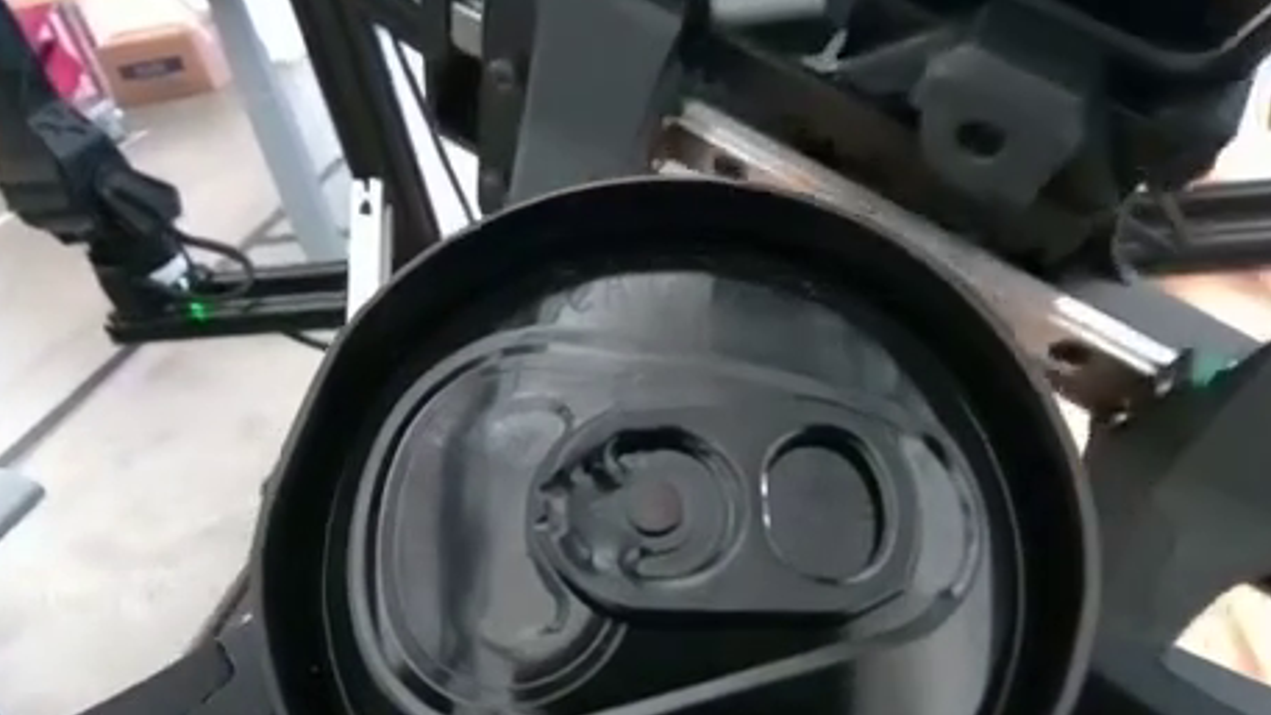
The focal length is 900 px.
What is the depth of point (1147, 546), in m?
0.12
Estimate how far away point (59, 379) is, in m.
2.63
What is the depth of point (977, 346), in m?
0.06
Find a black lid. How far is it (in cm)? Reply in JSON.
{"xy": [677, 571], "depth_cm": 5.9}
